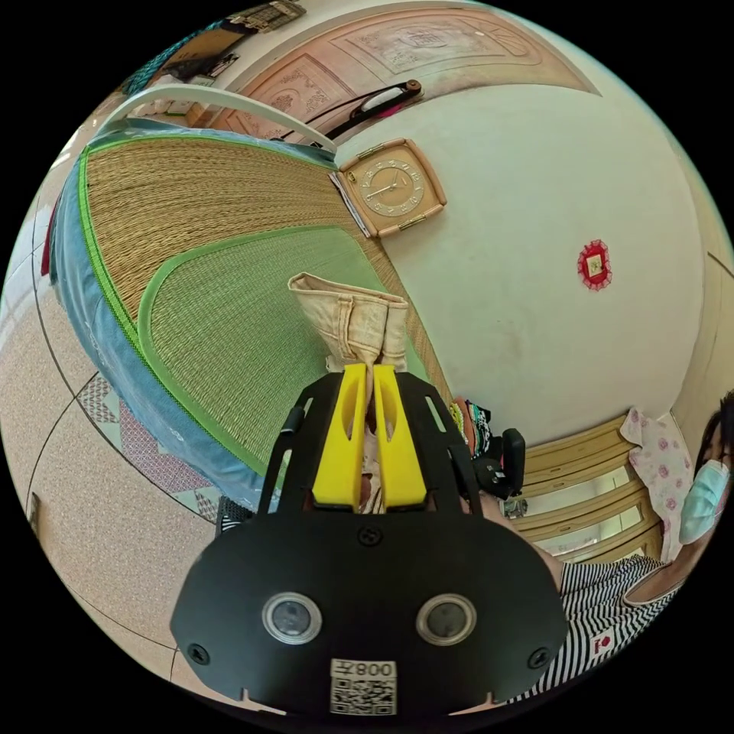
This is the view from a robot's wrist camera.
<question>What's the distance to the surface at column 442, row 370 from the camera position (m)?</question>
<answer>1.270 metres.</answer>
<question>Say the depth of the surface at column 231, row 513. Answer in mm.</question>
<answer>It's 528 millimetres away.</answer>
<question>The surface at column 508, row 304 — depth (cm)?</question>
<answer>Estimated at 90.6 centimetres.</answer>
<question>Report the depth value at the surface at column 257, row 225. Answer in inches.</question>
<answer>Roughly 11.8 inches from the viewpoint.</answer>
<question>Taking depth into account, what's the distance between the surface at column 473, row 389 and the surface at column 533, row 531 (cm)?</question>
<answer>Roughly 116.9 centimetres in a straight line.</answer>
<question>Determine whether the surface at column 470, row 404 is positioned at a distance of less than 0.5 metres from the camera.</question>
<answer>no</answer>
